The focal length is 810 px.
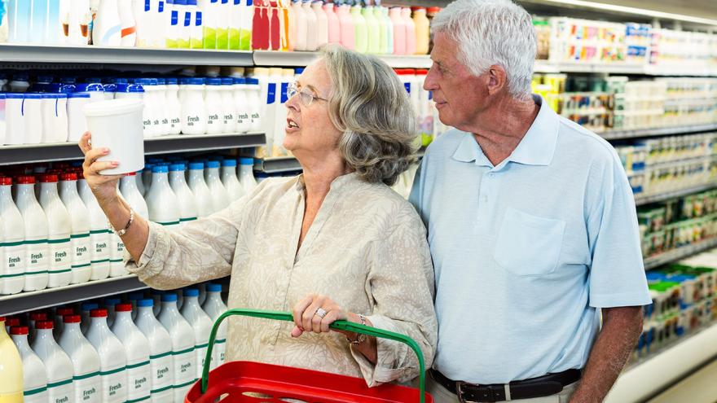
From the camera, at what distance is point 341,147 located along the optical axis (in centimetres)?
195

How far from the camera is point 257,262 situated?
192cm

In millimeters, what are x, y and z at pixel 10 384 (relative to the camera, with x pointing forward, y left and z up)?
(2467, 1053, -555)

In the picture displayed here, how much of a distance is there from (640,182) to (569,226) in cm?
380

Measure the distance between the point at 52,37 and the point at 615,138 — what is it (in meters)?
4.18

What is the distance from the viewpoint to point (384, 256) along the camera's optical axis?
1.81 m

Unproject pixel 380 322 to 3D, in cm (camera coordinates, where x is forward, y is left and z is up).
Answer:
(168, -5, -25)

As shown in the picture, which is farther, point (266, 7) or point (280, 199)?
point (266, 7)

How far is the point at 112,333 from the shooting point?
2.85 m

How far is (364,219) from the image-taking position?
1861 millimetres

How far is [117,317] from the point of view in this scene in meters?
2.91

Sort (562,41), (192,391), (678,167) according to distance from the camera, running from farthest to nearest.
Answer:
1. (678,167)
2. (562,41)
3. (192,391)

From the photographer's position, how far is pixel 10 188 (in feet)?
8.32

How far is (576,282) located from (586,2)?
3033 millimetres

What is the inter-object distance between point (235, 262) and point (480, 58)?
2.49ft

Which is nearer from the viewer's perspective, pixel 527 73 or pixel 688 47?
pixel 527 73

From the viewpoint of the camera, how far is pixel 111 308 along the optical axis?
300 centimetres

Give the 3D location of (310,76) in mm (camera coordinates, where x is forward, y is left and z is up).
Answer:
(1954, 114, 301)

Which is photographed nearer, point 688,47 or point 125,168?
point 125,168

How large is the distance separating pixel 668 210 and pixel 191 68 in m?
3.79

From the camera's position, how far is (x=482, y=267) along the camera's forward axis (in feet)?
6.19

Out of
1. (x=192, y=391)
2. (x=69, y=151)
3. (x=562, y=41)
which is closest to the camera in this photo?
(x=192, y=391)

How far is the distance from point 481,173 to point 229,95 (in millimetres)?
1445
